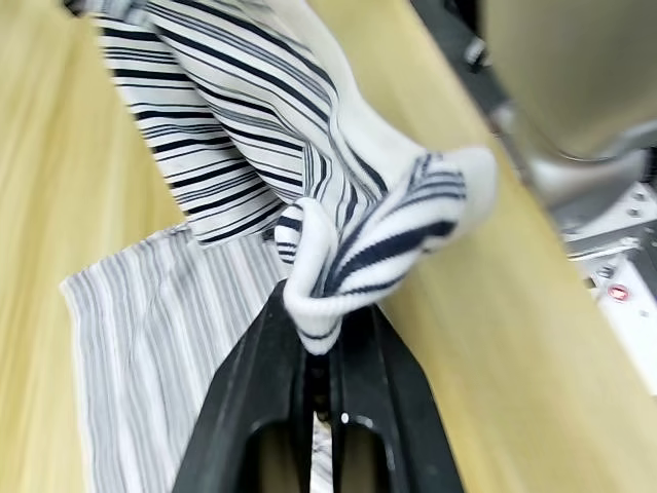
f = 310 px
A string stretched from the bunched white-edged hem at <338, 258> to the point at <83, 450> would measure 309 millimeters.
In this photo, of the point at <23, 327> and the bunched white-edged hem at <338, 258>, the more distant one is the point at <23, 327>.
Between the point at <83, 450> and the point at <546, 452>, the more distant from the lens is the point at <83, 450>.
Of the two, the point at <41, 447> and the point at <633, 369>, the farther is the point at <41, 447>.
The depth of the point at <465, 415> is 189 millimeters.
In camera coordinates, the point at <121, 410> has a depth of 247 millimeters.
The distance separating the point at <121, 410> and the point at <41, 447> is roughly 82 millimeters.
